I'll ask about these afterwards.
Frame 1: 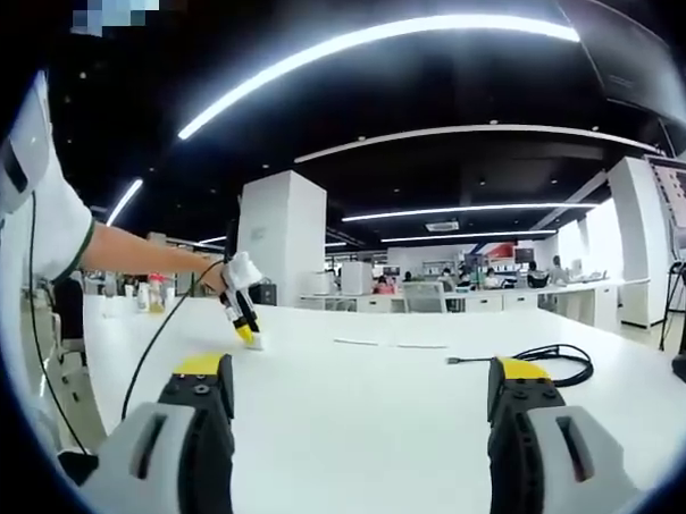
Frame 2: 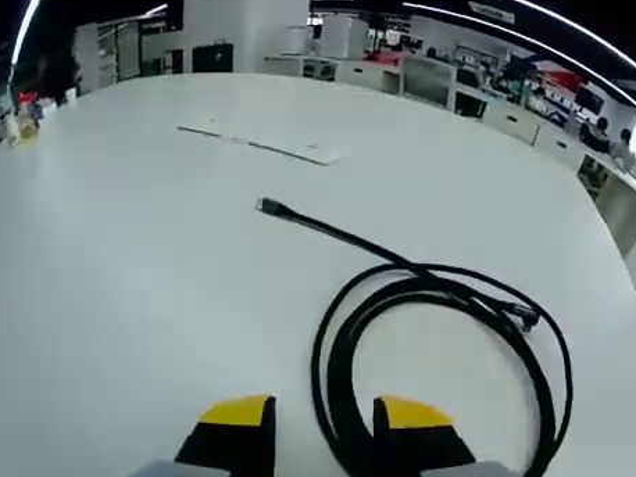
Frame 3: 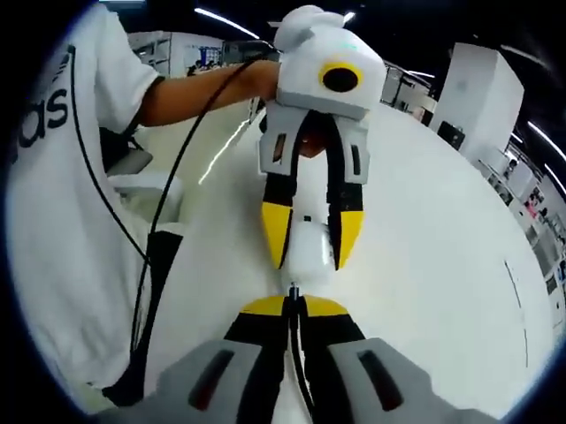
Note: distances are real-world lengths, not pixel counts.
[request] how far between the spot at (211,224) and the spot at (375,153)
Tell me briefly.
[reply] Best guess: 0.36m.
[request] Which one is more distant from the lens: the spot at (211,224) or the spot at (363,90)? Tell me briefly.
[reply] The spot at (211,224) is further away.
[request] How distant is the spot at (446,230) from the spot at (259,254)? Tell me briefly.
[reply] They're about 0.28m apart.
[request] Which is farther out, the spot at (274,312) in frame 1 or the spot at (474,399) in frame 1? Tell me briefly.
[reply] The spot at (274,312) in frame 1, by depth.
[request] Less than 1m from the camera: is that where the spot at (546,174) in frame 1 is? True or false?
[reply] false
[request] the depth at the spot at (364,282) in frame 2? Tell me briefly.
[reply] I'd say 0.19m.
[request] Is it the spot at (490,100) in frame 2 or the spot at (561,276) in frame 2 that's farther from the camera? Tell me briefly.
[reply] It's the spot at (490,100) in frame 2.
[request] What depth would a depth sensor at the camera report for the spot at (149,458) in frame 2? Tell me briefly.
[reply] Close to 0.09m.
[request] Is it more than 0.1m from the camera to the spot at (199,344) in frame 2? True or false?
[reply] true
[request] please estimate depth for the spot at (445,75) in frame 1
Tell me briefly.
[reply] The spot at (445,75) in frame 1 sits about 1.70m away.
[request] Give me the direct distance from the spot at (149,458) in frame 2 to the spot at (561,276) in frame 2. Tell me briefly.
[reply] Roughly 0.36m in a straight line.
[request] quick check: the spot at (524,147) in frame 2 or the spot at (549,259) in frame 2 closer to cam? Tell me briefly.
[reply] The spot at (549,259) in frame 2, it seems.
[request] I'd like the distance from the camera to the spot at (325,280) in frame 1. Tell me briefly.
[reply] About 3.19m.
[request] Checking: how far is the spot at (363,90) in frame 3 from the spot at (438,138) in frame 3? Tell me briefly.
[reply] I get 1.32m.
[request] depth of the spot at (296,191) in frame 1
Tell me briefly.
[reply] About 3.57m from the camera.
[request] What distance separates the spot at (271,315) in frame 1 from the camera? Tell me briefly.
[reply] It's 1.09m away.
